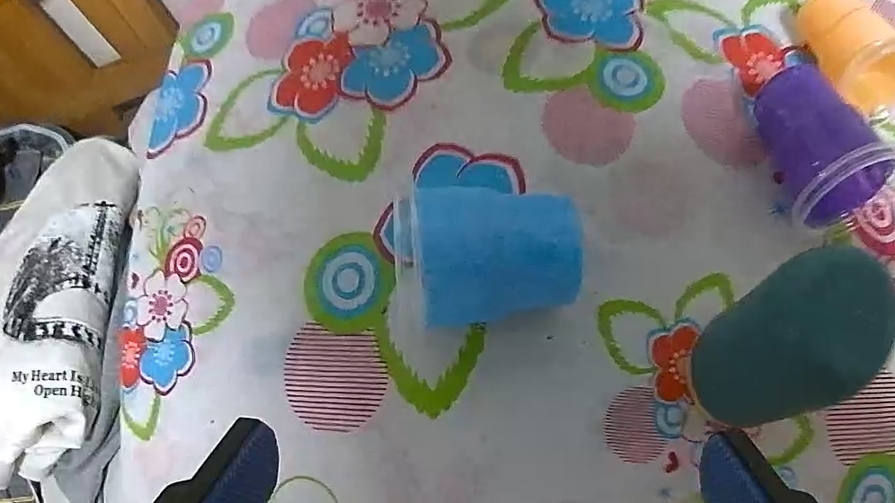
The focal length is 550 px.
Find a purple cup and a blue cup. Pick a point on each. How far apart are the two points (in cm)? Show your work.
Purple cup: at (822, 144), depth ≈ 23.3 cm
Blue cup: at (494, 260), depth ≈ 22.9 cm
Difference across the image ≈ 17.4 cm
Depth difference = 23.3 - 22.9 = 0.4 cm
Total distance = sqrt(difference across the image^2 + depth difference^2) = sqrt(17.4^2 + 0.4^2) = 17.4 cm
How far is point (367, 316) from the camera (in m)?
0.286
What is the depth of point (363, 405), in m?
0.271
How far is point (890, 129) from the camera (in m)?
0.298
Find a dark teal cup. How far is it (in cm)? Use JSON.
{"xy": [795, 337], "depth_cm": 16.5}
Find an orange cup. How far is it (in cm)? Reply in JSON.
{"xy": [854, 40], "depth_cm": 25.7}
